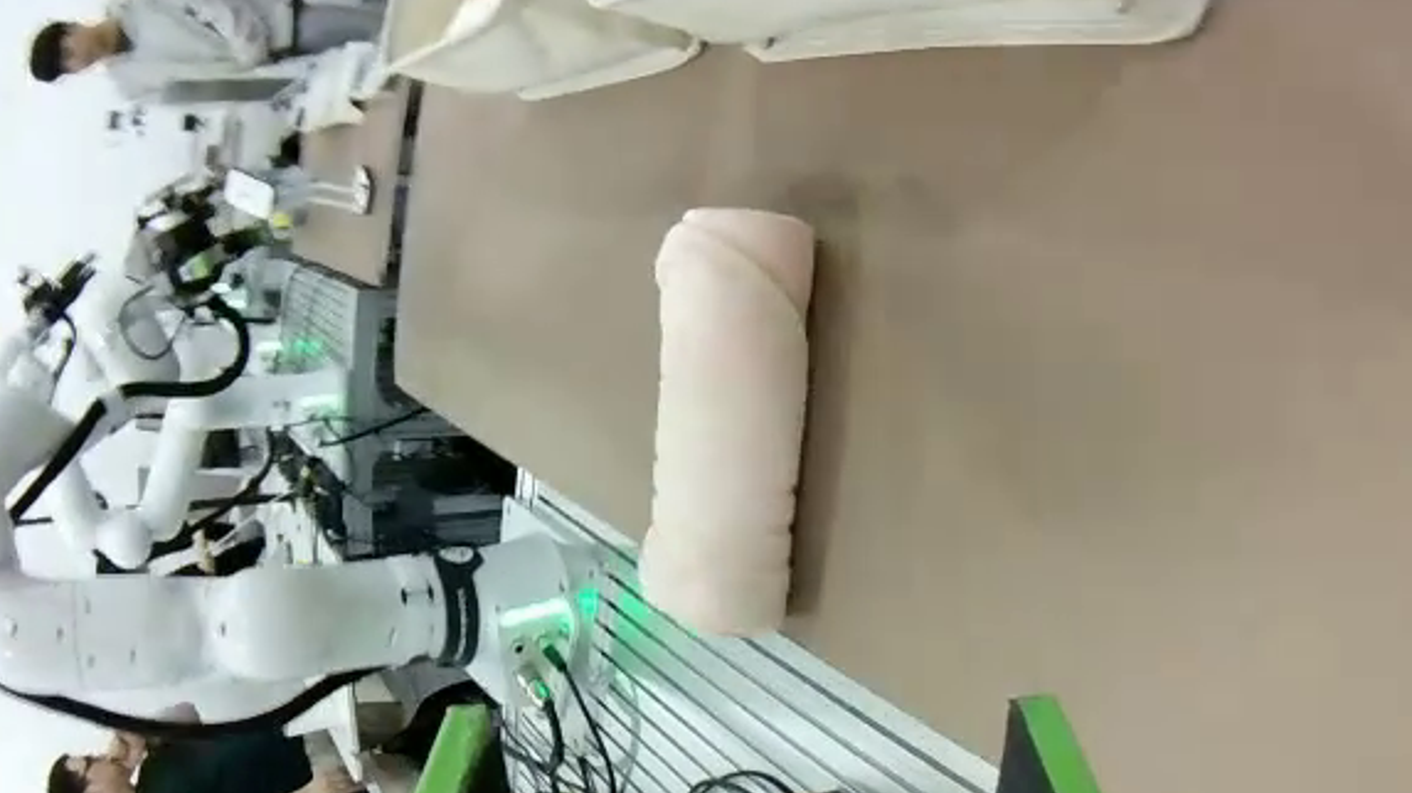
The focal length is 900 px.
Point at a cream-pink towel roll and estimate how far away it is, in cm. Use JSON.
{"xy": [730, 417], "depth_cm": 42.9}
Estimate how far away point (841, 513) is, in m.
0.45
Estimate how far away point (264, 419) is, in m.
1.77
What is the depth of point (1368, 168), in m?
0.24
